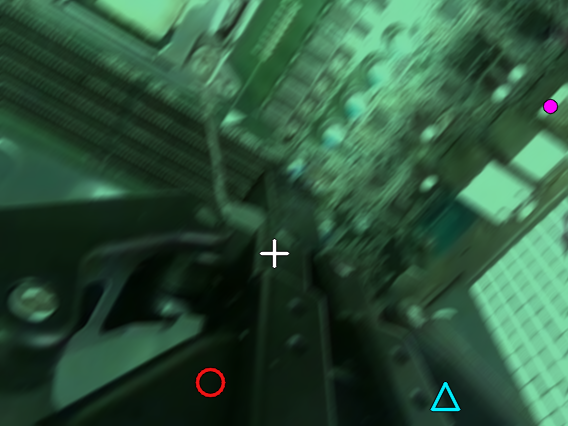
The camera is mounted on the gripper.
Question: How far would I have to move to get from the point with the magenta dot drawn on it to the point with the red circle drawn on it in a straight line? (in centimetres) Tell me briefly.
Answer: roughly 17.0 cm

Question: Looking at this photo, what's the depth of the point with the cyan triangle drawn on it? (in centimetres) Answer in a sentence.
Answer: The depth is 10.4 cm.

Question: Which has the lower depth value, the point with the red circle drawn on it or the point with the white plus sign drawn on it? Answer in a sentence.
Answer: It looks like the point with the red circle drawn on it is nearer.

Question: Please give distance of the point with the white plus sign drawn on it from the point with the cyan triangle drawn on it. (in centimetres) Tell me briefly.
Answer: Around 4.4 cm, point to point.

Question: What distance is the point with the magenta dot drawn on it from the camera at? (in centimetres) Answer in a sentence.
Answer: The depth is 19.3 cm.

